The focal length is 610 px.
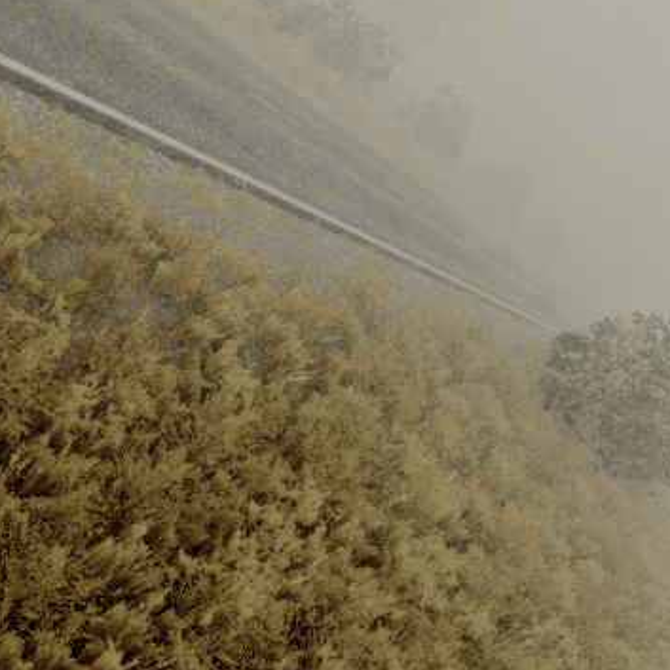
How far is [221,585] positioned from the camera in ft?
12.9

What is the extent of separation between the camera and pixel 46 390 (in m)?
4.36

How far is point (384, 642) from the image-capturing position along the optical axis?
467 cm

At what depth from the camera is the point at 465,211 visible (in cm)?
2850

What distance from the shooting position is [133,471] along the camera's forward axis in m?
4.43

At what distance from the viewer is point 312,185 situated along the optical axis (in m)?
11.9

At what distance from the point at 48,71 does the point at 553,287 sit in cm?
3059

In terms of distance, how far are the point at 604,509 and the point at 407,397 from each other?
708cm

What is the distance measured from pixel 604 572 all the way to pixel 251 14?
18.5 meters

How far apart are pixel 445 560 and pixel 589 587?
4.01 m

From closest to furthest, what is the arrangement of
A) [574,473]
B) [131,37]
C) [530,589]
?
[530,589] → [131,37] → [574,473]

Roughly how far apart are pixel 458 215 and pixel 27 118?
66.3ft

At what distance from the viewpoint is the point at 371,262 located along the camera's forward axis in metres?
11.6

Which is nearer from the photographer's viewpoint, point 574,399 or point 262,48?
point 574,399

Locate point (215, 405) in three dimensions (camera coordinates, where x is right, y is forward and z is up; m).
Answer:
(-1.02, 5.24, -0.59)

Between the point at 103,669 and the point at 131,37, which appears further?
the point at 131,37

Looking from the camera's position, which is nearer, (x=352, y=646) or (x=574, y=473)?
(x=352, y=646)

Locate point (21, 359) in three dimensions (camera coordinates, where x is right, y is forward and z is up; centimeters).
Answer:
(-195, 382, -14)

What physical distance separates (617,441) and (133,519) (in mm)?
14340

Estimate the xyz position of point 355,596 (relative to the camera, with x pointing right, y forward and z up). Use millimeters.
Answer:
(174, 5027, -2111)

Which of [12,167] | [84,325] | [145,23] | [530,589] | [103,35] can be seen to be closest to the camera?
[84,325]

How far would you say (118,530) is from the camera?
428 centimetres

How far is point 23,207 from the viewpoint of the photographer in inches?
214
